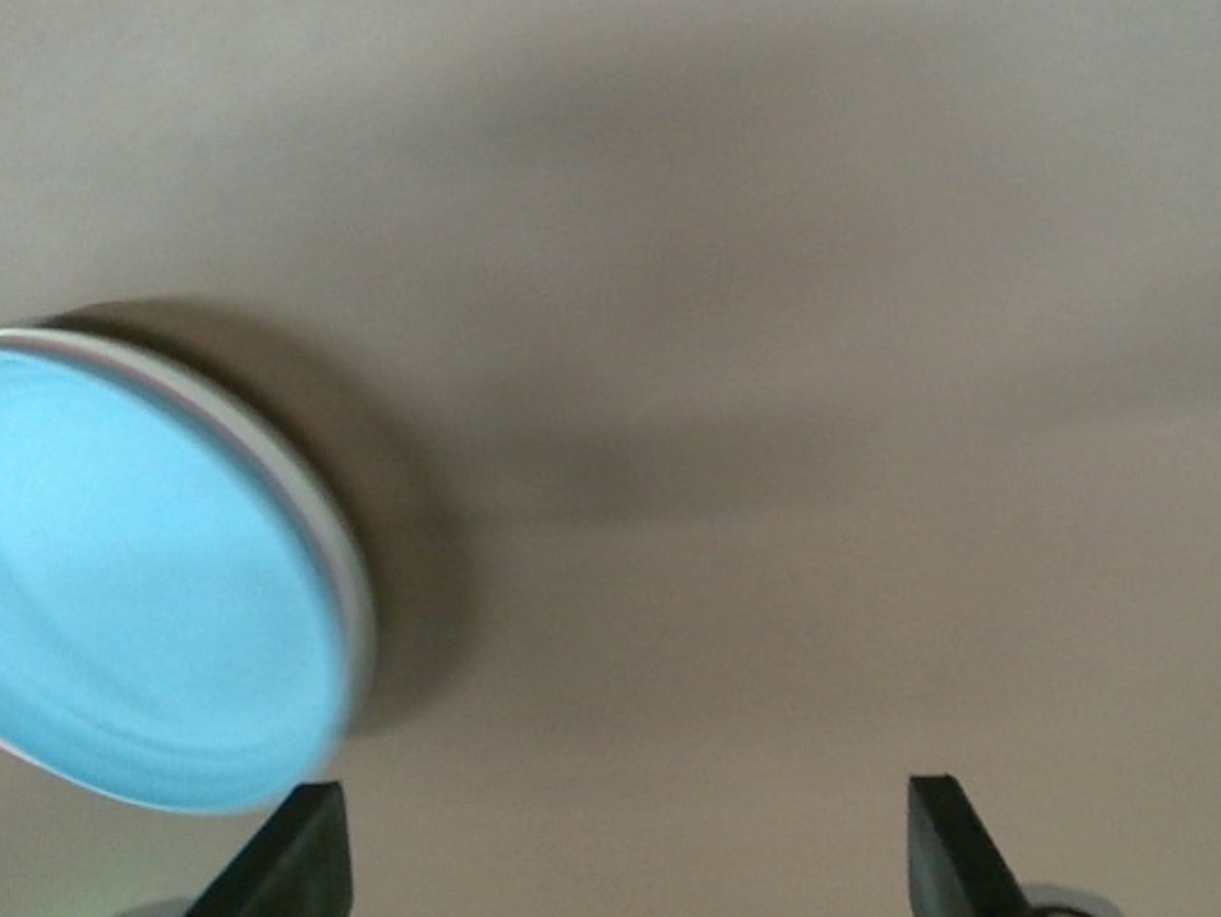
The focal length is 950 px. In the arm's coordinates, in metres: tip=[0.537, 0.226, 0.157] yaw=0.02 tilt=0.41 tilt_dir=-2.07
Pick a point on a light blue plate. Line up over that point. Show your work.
Light blue plate: pixel (118, 599)
Where the gripper would land: (757, 414)
Error right in the image ≈ -0.243 m
Error up in the image ≈ -0.087 m
Image right, in the arm's axes = (cos(yaw), sin(yaw)) = (cos(0.02), sin(0.02)) = (1.000, 0.020)
Image up, in the arm's axes = (-sin(yaw), cos(yaw)) = (-0.020, 1.000)
Move = error right * image right + error up * image up = -0.243 * (1.000, 0.020) + (-0.087) * (-0.020, 1.000) = (-0.241, -0.092) m
New position = tip + move = (0.537, 0.226) + (-0.241, -0.092) = (0.296, 0.134) m
Length of the move = sqrt((-0.241)^2 + (-0.092)^2) = 0.258 m
Lined up before the move (within 0.02 m)? 0.258 >= 0.02, so no
